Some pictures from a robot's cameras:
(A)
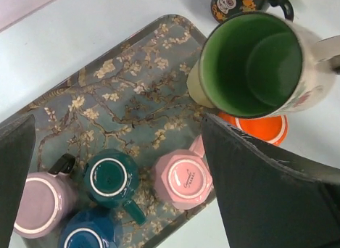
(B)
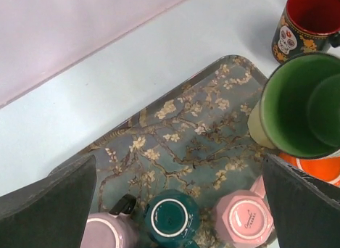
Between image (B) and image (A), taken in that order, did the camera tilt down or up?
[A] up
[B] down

[B]

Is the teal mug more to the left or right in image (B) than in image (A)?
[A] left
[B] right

[B]

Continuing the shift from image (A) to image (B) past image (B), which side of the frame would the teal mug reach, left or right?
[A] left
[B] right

[B]

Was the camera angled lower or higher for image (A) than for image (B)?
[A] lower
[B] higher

[A]

